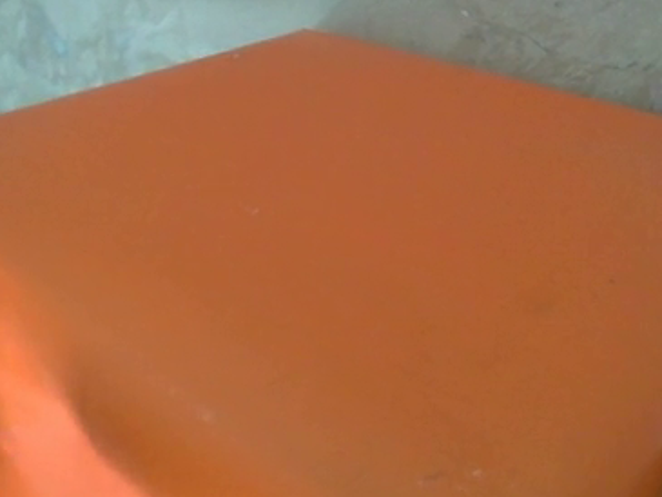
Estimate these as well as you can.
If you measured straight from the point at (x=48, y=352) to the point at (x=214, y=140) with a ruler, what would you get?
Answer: 6.1 cm
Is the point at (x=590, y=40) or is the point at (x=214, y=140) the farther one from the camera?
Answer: the point at (x=590, y=40)
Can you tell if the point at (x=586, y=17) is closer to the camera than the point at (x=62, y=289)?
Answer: no
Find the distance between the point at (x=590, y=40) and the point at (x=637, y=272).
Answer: 9.9 cm
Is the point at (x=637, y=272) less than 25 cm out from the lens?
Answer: yes
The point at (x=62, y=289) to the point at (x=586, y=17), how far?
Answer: 15.6 cm
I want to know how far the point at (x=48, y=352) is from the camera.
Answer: 10.6 cm
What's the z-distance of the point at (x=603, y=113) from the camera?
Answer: 17.8 cm
